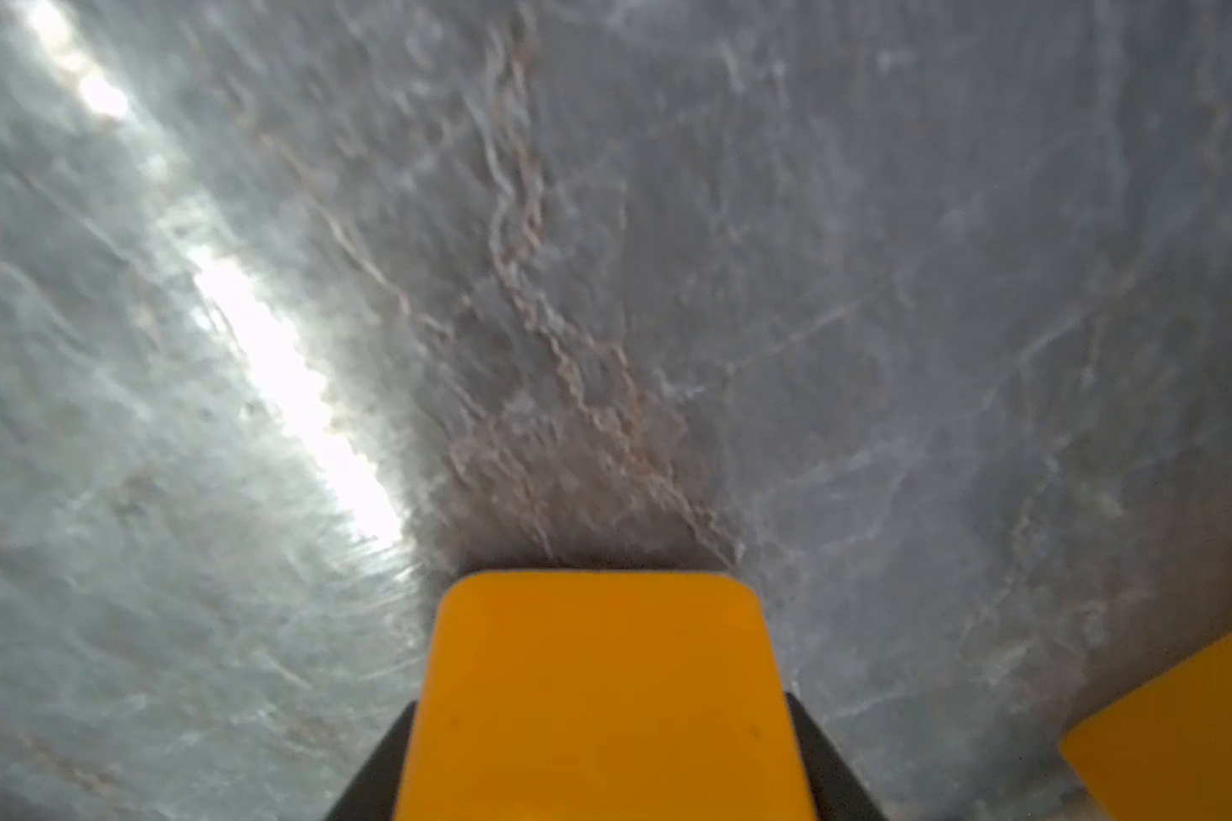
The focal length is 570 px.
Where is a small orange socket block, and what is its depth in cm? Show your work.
Position in the image: (605, 791)
Endpoints: (409, 746), (797, 746)
Size in the image = 797 - 409 = 388 px
Physical size ≈ 4.5 cm
Distance from the camera = focal length · physical size / size in the image = 570 · 4.5 / 388 = 6.6 cm
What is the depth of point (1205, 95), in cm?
6.1
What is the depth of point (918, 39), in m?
0.055
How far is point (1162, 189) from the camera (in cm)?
6.6
